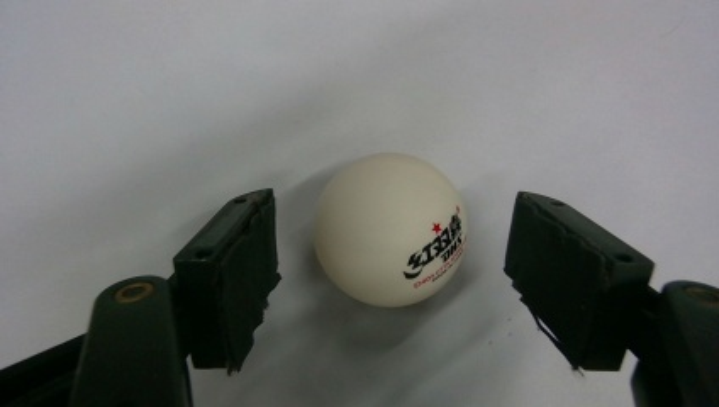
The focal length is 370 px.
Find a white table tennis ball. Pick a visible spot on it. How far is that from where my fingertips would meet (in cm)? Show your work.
Where the fingertips would meet: pixel (391, 228), depth ≈ 11.4 cm
White table tennis ball: pixel (390, 228), depth ≈ 7.9 cm
Ahead = object depth - fingertip depth = 7.9 - 11.4 = -3.5 cm
Right of the fingertips ≈ -0.3 cm
Down from the fingertips ≈ -0.2 cm
Total distance = sqrt(ahead^2 + right^2 + down^2) = sqrt((-3.5)^2 + (-0.3)^2 + (-0.2)^2) = 3.5 cm
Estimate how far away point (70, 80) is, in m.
0.12
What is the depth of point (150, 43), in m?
0.13
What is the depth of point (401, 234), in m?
0.08
